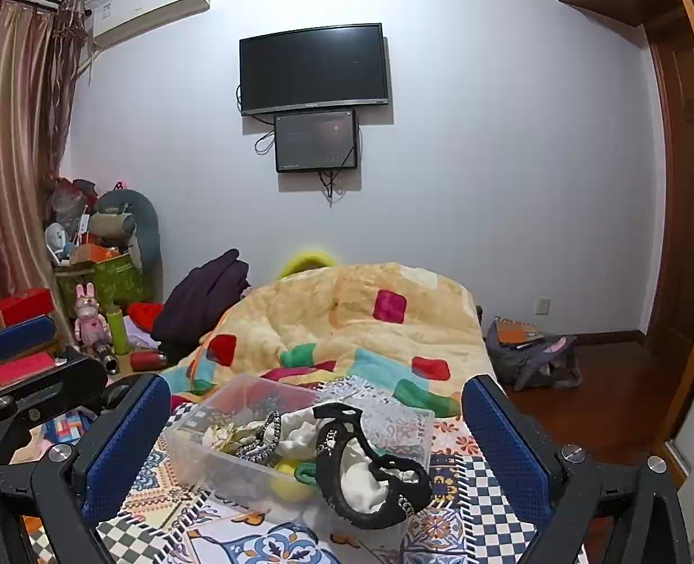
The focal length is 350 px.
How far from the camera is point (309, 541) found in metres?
0.263

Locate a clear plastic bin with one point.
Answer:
(211, 462)

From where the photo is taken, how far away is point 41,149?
1421 mm

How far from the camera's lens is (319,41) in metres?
1.398

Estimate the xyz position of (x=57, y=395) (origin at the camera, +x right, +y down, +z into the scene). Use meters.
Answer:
(-0.108, 0.043, 0.093)

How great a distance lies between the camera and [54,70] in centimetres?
125.2

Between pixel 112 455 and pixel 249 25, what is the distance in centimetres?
203.6

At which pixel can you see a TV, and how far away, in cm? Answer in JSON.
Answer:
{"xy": [316, 69], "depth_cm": 144.2}

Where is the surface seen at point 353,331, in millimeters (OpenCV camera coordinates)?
(16, 120, 839)

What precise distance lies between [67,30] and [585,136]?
3.157m

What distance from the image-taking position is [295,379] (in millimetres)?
588

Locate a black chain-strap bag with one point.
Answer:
(358, 479)

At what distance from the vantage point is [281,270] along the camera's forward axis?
1.814 m

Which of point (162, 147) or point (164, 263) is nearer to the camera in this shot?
point (162, 147)

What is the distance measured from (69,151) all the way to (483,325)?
284.7cm

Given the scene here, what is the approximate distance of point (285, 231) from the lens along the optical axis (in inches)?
69.14

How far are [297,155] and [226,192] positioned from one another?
448mm

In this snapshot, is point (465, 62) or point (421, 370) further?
point (465, 62)

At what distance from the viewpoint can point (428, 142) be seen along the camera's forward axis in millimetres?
1564

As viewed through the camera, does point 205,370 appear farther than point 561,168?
No
